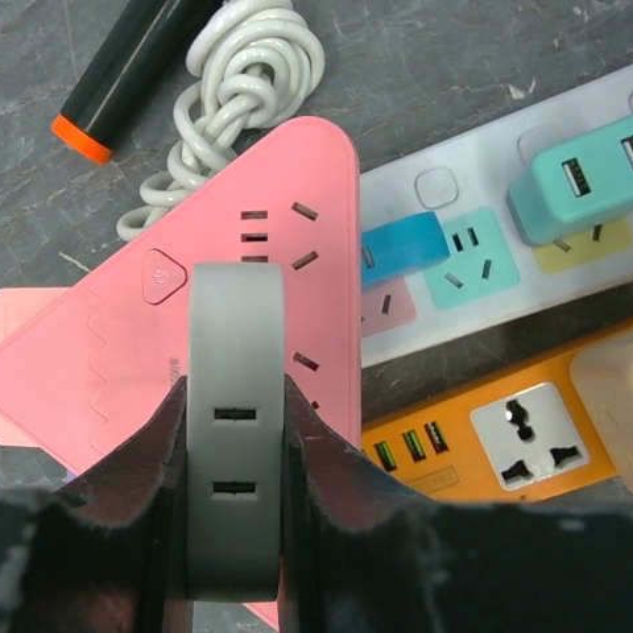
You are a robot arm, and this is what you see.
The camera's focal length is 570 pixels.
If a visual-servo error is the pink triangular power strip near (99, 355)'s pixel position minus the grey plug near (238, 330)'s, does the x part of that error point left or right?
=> Left
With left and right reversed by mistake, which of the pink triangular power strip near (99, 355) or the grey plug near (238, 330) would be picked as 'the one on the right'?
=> The pink triangular power strip
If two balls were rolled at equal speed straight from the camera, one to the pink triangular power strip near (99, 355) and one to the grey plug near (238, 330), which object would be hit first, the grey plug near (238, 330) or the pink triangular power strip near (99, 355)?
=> The grey plug
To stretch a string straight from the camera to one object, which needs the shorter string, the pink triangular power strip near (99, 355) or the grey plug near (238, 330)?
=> The grey plug
